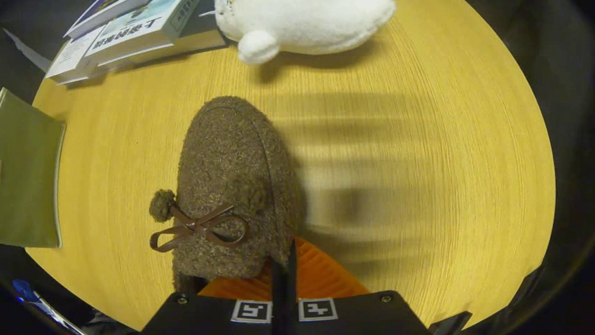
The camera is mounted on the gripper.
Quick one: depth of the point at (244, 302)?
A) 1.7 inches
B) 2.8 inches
B)
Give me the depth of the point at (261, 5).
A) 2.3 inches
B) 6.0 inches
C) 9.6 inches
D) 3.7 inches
B)
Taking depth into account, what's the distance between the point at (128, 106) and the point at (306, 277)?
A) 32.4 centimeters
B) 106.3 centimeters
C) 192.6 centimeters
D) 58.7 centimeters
A)
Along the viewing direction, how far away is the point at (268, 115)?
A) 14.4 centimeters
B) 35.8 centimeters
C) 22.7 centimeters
C)
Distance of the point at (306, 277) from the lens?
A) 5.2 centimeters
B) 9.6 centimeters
B)
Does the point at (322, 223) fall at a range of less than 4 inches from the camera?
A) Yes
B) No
B)
